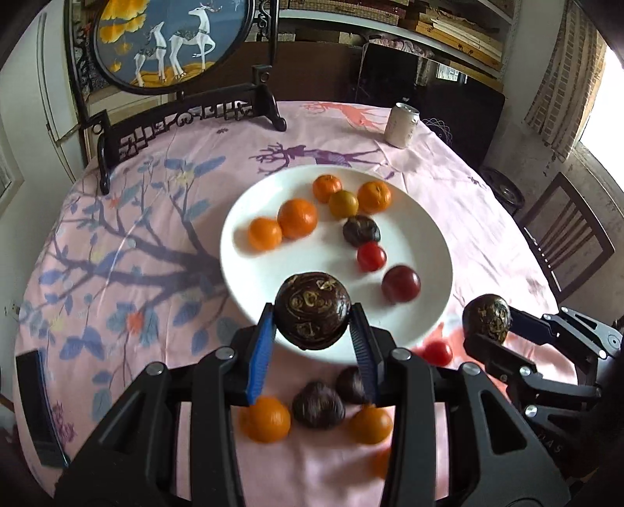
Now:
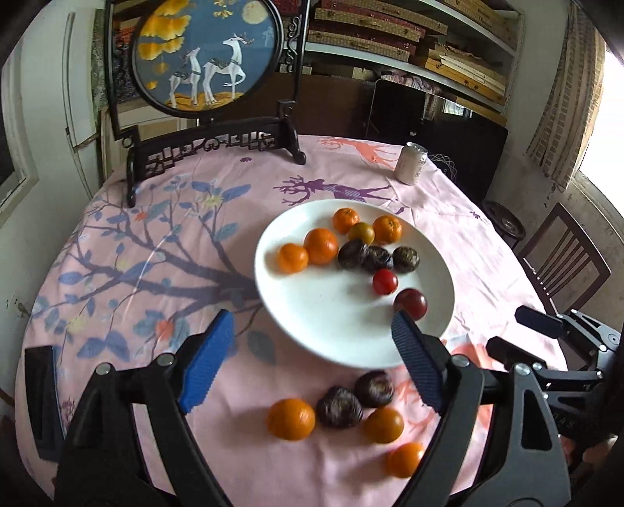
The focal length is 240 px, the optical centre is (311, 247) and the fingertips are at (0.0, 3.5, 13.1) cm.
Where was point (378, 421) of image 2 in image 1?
[363, 421]
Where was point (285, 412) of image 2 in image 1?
[256, 413]
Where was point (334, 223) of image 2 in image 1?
[313, 192]
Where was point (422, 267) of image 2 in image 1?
[414, 239]
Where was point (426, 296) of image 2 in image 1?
[419, 274]
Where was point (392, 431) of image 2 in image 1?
[378, 432]
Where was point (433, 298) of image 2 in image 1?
[427, 275]
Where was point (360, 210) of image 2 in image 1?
[344, 176]
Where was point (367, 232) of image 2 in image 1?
[350, 201]
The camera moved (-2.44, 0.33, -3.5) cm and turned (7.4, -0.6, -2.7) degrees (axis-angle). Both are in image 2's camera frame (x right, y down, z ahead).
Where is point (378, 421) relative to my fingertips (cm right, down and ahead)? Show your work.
Same point in image 1: (363, 421)
Lens distortion: large, but it mostly cancels out here
With the camera's turn undone = (363, 421) rotated by (-7.4, 0.6, 2.7) degrees = (362, 477)
Parallax in y = 477 - 421 = 56 px
Pixels from centre = 477 - 247 = 230 px
Depth = (focal length * move down - pixels from centre * move ahead) / parallax = (240 * 0.33 - 230 * (-3.5)) / 56 = (79.2 - (-805)) / 56 = 884.2 / 56 = 15.8 cm
Right of the camera ~ 5.6 cm
Down from the camera ~ 14.8 cm
Offset = (right, down, depth) - fingertips = (5.6, 14.8, 15.8) - (0.0, 3.5, 13.1) = (5.6, 11.3, 2.7) cm
Is that point where the fingertips would close? no
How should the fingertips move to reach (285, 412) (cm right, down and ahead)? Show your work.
Same point in image 1: (256, 413)
Lens distortion: too large to triangulate
Depth by eye ~ 15.6 cm
Right of the camera ~ -2.1 cm
Down from the camera ~ 13.0 cm
Offset = (right, down, depth) - fingertips = (-2.1, 13.0, 15.6) - (0.0, 3.5, 13.1) = (-2.1, 9.5, 2.5) cm
Is that point where the fingertips would close? no
